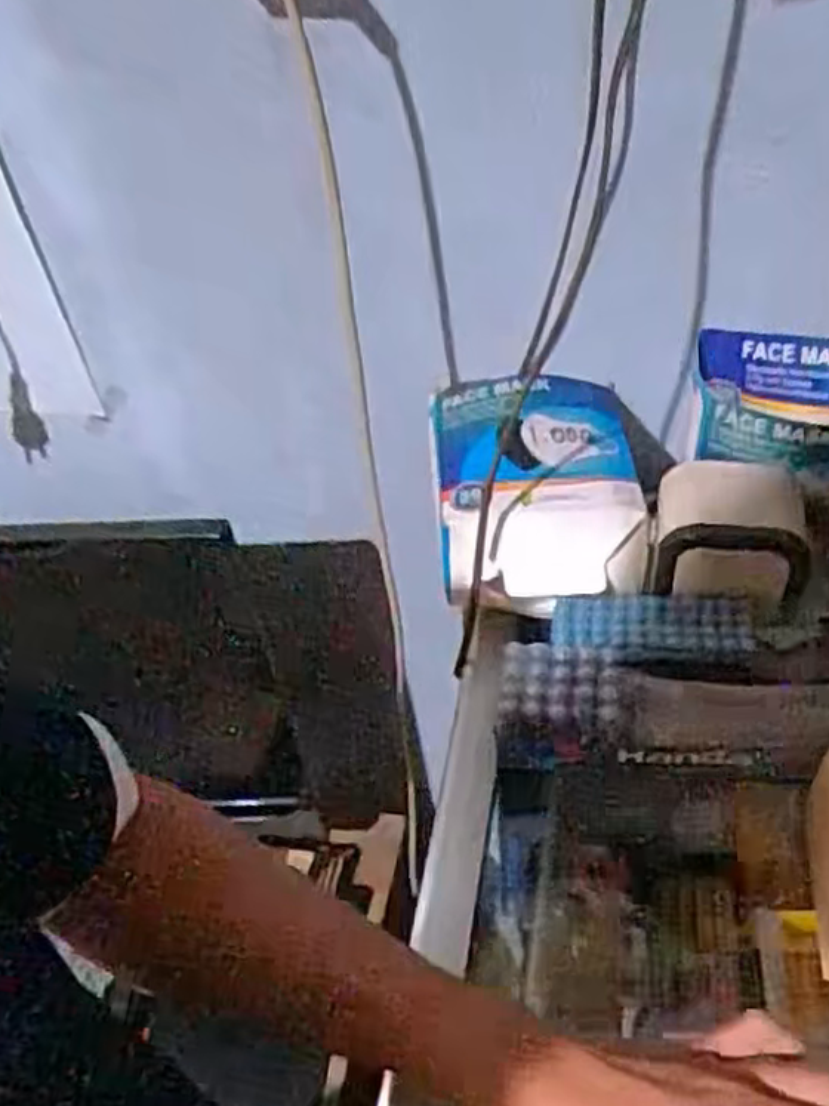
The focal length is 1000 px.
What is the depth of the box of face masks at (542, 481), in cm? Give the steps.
Endpoints: (542, 376), (542, 615)
Physical size ≈ 14.7 cm
Size in pixels = 615 - 376 = 239 px
Depth = focal length · physical size / size in pixels = 1000 · 14.7 / 239 = 61.5 cm
